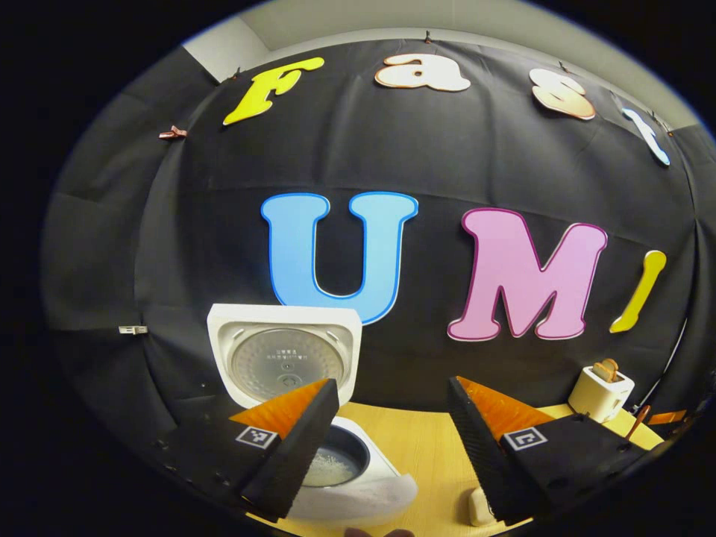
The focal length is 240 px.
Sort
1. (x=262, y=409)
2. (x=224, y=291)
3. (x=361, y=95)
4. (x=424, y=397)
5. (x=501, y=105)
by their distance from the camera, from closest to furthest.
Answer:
1. (x=262, y=409)
2. (x=501, y=105)
3. (x=361, y=95)
4. (x=424, y=397)
5. (x=224, y=291)

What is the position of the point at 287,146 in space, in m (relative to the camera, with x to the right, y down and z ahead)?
(-0.179, -0.326, 0.485)

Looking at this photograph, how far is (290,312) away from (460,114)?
55.6 centimetres

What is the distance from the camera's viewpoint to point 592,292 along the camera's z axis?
0.341 meters

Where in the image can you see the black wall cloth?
(440, 164)

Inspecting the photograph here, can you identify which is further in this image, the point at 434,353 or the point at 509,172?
the point at 434,353

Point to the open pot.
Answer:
[339,463]

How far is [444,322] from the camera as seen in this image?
0.459 meters

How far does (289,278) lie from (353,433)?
0.388m

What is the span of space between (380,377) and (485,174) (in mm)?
574

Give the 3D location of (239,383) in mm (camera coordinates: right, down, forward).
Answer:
(-217, 223, 338)

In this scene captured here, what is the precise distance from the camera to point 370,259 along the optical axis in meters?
0.470

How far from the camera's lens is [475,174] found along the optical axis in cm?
39.5

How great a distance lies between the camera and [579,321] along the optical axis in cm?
36.2

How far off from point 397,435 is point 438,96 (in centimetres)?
97.5

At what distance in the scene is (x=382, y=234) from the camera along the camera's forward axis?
0.456 m

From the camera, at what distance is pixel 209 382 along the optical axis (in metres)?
0.631

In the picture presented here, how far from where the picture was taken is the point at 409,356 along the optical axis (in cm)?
49.7

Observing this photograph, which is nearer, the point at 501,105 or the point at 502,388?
the point at 501,105
